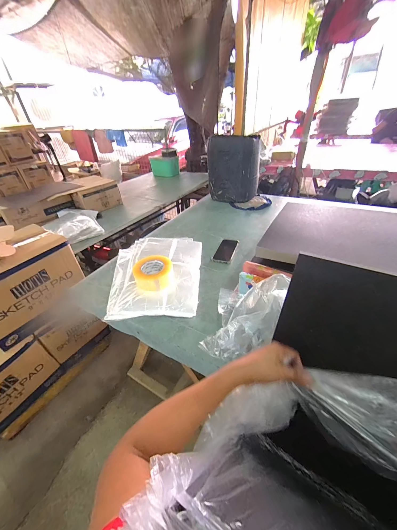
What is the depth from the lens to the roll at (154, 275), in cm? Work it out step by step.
Edges: (132, 273), (172, 273)
Real size across the view ~ 14.1 cm
Size in pixels = 172 - 132 = 40 px
Focal length ~ 210 px
Depth = focal length * real size / size in pixels = 210 * 14.1 / 40 = 74.0 cm
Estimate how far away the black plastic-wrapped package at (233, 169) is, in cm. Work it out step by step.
Edges: (233, 135), (233, 203)
Real size across the view ~ 42.6 cm
Size in pixels = 203 - 135 = 68 px
Depth = focal length * real size / size in pixels = 210 * 42.6 / 68 = 131.6 cm
